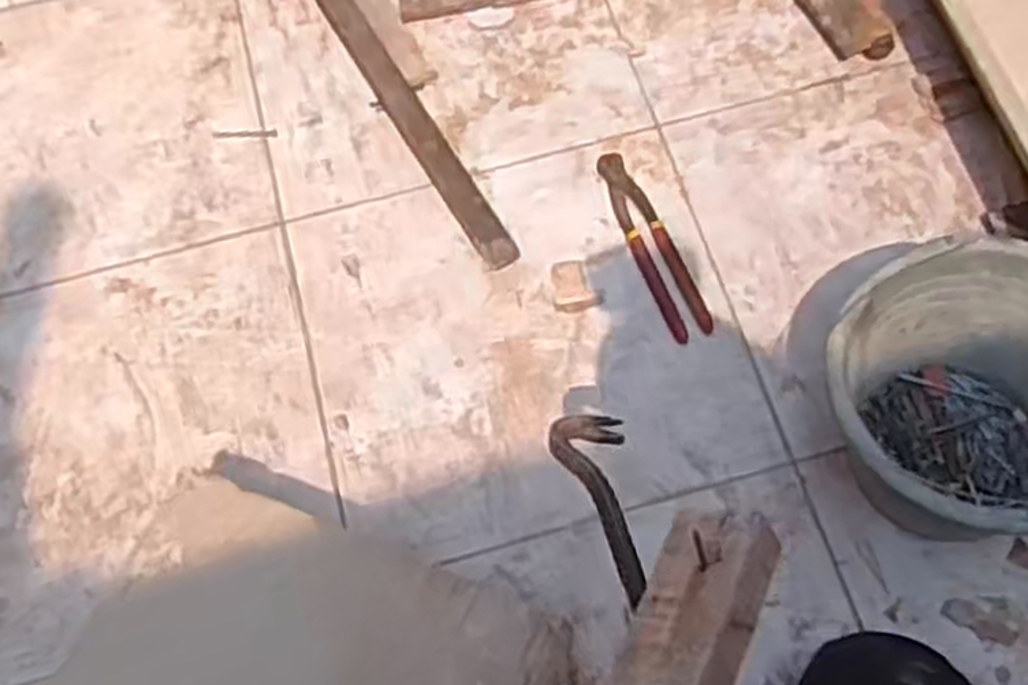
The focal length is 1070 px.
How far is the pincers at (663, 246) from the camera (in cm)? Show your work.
Edges: (613, 153), (704, 335)
Real size: about 19.8 cm
Size in pixels = sqrt((704 - 613)^2 + (335 - 153)^2) = 203 px
Depth = focal length * real size / size in pixels = 1070 * 19.8 / 203 = 104.4 cm
